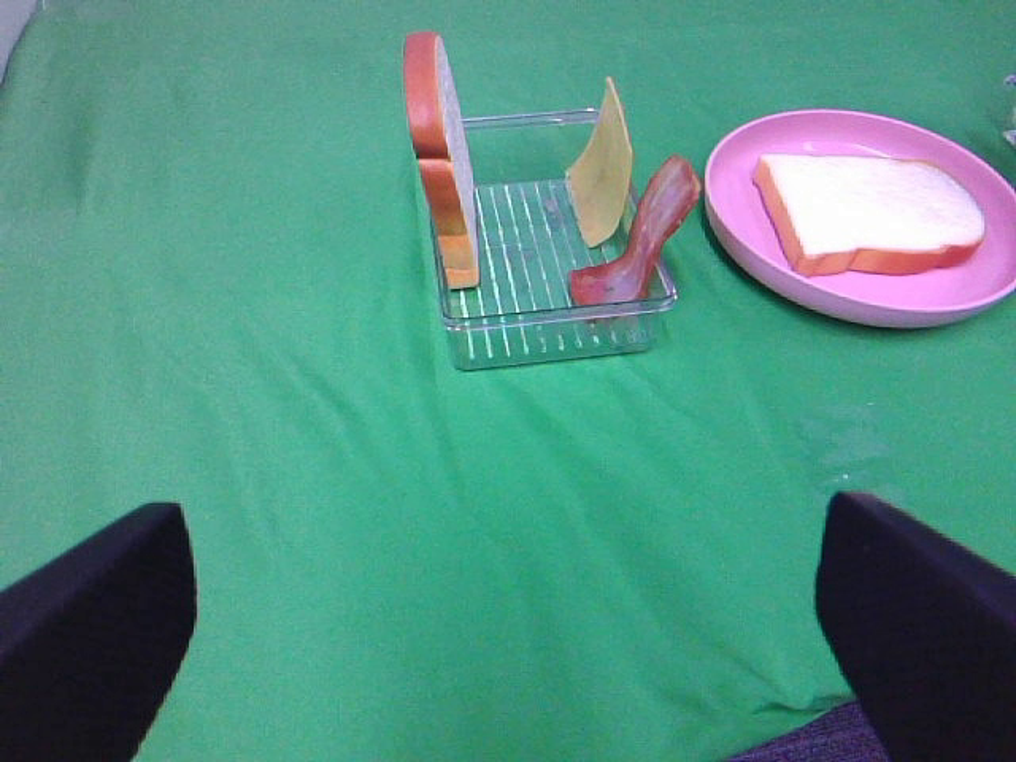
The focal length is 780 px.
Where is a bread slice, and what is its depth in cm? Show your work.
Pixel: (886, 215)
Opposite edges: (769, 215), (981, 215)
Size in the image = 981 - 769 = 212 px
True size ≈ 13.5 cm
Distance = focal length · true size / size in the image = 780 · 13.5 / 212 = 49.7 cm
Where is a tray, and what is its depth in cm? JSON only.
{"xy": [519, 318], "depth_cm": 43.8}
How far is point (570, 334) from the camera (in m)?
0.469
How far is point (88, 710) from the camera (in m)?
0.092
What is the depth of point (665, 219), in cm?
45.0
